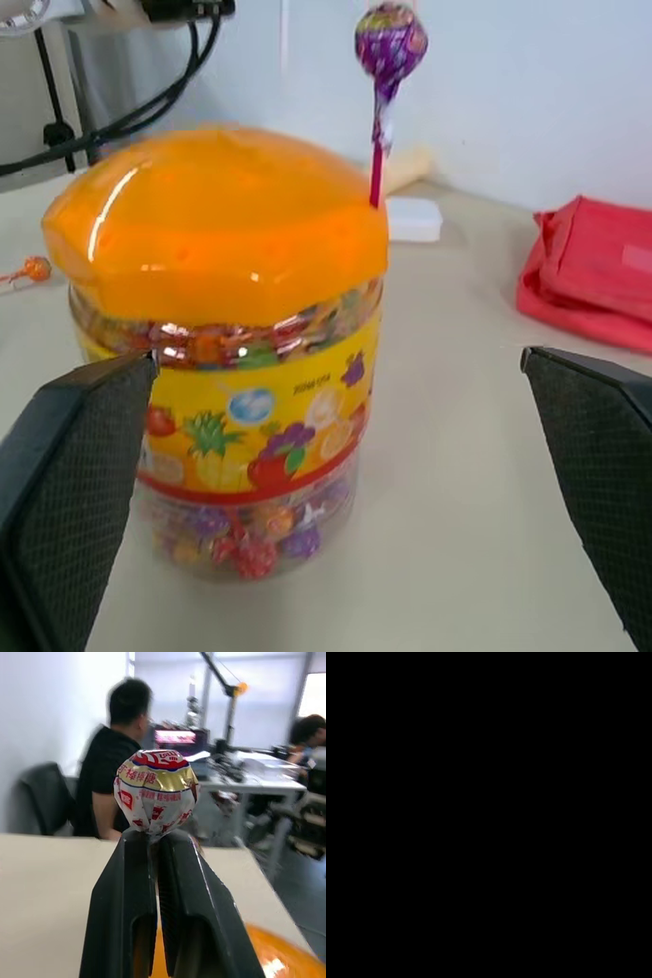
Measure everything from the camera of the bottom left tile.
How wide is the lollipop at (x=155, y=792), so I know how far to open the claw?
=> approx. 2.6 cm
